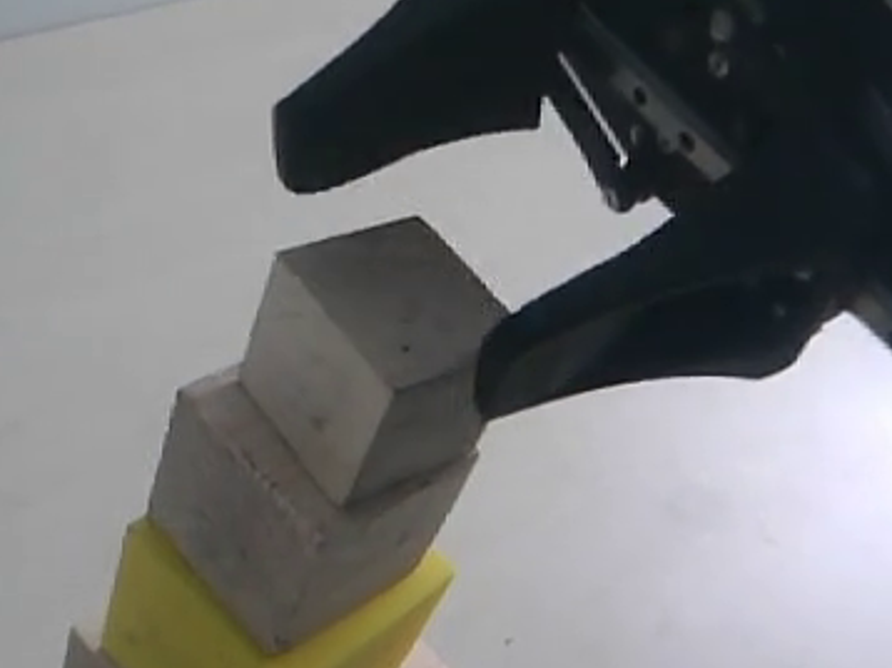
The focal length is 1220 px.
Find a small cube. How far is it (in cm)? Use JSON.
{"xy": [377, 317], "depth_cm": 24.0}
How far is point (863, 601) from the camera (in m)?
0.563
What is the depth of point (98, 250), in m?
0.538
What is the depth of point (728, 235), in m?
0.212
